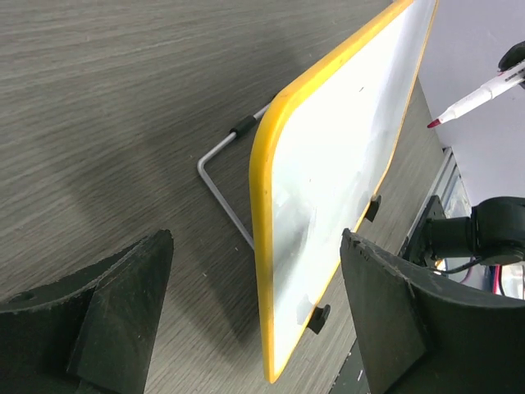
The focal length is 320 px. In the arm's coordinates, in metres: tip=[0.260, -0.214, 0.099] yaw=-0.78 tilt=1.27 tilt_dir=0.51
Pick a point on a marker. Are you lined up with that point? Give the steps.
Marker: at (513, 77)
Where the gripper would land if lowered vertically: (256, 238)
Error right in the picture ≈ 0.103 m
Error up in the picture ≈ 0.088 m
Picture right, in the arm's axes = (cos(yaw), sin(yaw)) = (cos(-0.78), sin(-0.78)) = (0.711, -0.703)
Picture up, in the arm's axes = (-sin(yaw), cos(yaw)) = (0.703, 0.711)
Move = error right × picture right + error up × picture up = 0.103 × (0.711, -0.703) + 0.088 × (0.703, 0.711) = (0.135, -0.010) m
New position = tip + move = (0.260, -0.214) + (0.135, -0.010) = (0.395, -0.224) m
Length of the move = √(0.135² + (-0.010)²) = 0.135 m
Lined up (within 0.02 m)? 0.135 ≥ 0.02, so no
